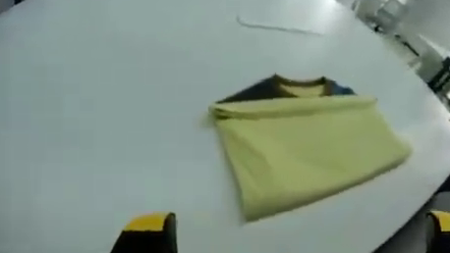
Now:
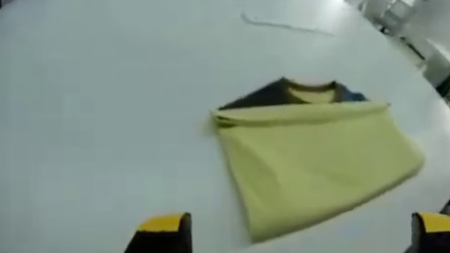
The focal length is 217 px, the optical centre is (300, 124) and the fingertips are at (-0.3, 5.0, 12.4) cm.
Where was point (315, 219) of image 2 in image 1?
[305, 200]
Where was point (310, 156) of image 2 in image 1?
[300, 144]
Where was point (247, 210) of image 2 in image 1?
[242, 191]
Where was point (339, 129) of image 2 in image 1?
[328, 120]
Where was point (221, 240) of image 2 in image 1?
[217, 220]
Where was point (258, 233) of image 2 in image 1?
[251, 211]
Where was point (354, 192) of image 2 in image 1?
[343, 177]
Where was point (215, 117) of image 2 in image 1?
[214, 109]
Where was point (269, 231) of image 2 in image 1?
[262, 209]
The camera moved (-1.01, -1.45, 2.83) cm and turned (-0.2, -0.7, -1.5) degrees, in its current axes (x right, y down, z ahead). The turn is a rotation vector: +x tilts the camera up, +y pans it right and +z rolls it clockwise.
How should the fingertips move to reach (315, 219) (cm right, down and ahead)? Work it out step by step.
Match in image 1: (305, 200)
Lens distortion: too large to triangulate
Depth: about 23.5 cm
Right of the camera: about 1.7 cm
Down from the camera: about 11.1 cm
Offset = (right, down, depth) - fingertips = (1.7, 11.1, 23.5) - (-0.3, 5.0, 12.4) = (2.0, 6.1, 11.1) cm
Would the fingertips close on that exact spot? no
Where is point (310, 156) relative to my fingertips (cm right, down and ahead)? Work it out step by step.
Match in image 1: (300, 144)
Lens distortion: small
Corrected for the turn = (300, 144) rotated by (0.2, 0.7, 1.5) degrees = (302, 143)
Disparity in y = 143 - 156 = -13 px
Pixels from centre = 143 - 124 = 19 px
Depth = (focal length * move down - pixels from centre * move ahead) / disparity = (217 * (-1.45) - 19 * 2.83) / (-13) = (-314.65 - 53.77) / (-13) = -368.42 / (-13) = 28.3 cm
Right of the camera = (x - centre x) * depth / focal length = (310 - 300) * 28.3 / 217 = 1.3 cm
Down from the camera = (y - centre y) * depth / focal length = (156 - 124) * 28.3 / 217 = 4.2 cm
Offset = (right, down, depth) - fingertips = (1.3, 4.2, 28.3) - (-0.3, 5.0, 12.4) = (1.6, -0.8, 15.9) cm
Would the fingertips close on that exact spot? no
